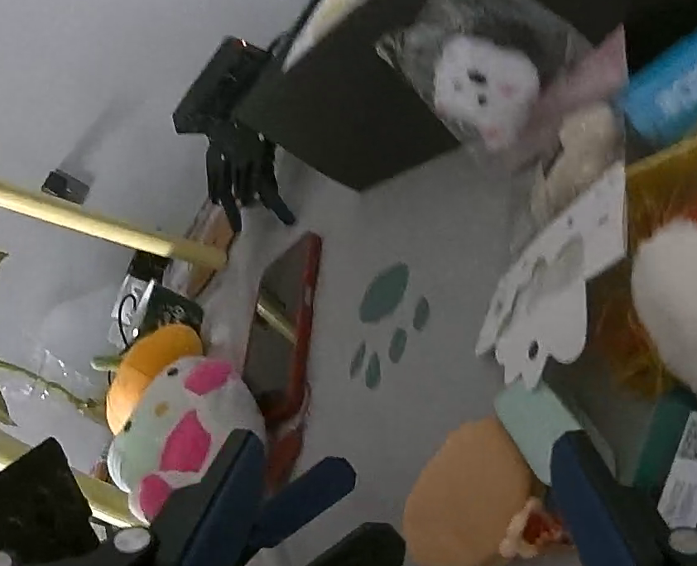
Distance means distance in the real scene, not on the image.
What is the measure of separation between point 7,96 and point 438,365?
1.01 meters

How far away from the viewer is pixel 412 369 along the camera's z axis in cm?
24.9

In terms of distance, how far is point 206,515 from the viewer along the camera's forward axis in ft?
0.27

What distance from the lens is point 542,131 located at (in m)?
0.21

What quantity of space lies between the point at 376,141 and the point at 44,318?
76.3 centimetres

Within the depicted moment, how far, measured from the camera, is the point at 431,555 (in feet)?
0.53

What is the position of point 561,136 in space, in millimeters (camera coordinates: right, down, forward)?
(82, -59, 181)

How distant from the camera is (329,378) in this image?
30.8cm

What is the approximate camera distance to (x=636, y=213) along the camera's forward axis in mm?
148

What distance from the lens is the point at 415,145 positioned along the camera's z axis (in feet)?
1.04

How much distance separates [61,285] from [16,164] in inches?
10.09

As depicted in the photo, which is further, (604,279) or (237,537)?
(604,279)

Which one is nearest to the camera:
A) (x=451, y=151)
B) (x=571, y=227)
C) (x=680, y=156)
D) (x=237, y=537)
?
(x=237, y=537)

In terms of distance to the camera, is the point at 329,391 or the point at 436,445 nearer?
the point at 436,445

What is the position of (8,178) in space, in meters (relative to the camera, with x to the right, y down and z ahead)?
(-0.651, -0.202, 0.792)

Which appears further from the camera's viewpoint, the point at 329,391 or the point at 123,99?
the point at 123,99

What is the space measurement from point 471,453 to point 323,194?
0.33m

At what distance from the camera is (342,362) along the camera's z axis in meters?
0.30

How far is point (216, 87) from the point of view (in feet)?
1.54

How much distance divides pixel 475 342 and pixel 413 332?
0.05 meters

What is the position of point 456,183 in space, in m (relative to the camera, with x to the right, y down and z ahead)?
(0.063, -0.060, 0.293)

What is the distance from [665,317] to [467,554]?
10.2cm

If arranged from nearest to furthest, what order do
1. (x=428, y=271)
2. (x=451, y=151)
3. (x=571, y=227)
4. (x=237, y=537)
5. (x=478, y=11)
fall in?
1. (x=237, y=537)
2. (x=571, y=227)
3. (x=478, y=11)
4. (x=428, y=271)
5. (x=451, y=151)
